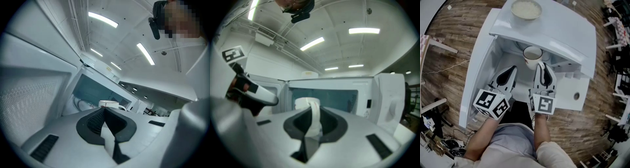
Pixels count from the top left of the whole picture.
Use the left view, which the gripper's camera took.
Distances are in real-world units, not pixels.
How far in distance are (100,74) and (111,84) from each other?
5.2 centimetres

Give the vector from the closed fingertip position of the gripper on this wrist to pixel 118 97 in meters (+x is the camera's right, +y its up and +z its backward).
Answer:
(0.092, -0.056, -0.252)

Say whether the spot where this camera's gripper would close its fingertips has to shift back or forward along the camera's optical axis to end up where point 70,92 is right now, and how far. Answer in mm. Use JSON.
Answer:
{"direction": "forward", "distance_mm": 35}

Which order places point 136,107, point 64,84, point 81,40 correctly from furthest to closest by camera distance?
point 81,40 → point 136,107 → point 64,84

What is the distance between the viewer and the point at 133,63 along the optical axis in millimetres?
3617

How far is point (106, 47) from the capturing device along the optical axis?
385.0cm

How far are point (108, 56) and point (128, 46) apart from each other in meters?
2.71

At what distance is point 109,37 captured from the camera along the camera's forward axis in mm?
2659

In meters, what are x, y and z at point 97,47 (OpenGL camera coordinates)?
(-0.680, 3.566, -4.272)

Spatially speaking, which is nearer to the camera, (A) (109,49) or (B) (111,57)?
(A) (109,49)

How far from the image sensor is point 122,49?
3106 mm

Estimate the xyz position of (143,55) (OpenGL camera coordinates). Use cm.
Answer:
(239.5, 170.9, -240.4)

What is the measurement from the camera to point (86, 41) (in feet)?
11.42

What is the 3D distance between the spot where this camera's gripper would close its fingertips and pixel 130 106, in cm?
21.1

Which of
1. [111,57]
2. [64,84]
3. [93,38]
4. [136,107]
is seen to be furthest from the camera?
[111,57]

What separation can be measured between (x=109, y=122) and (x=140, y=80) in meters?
4.08

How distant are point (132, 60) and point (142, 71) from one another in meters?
1.16

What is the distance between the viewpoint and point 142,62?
2876 mm

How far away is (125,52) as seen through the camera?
325.3cm

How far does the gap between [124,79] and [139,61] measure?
224.5 cm

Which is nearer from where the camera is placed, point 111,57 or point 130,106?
point 130,106

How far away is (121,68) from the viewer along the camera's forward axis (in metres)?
5.16

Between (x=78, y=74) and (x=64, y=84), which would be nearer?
(x=64, y=84)

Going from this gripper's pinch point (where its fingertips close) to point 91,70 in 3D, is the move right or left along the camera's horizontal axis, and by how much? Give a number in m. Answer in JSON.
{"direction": "left", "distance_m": 0.050}

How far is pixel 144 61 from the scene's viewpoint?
8.884 feet

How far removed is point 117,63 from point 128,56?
1.68 meters

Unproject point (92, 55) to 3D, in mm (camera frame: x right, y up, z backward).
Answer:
(-1345, 3000, -4880)
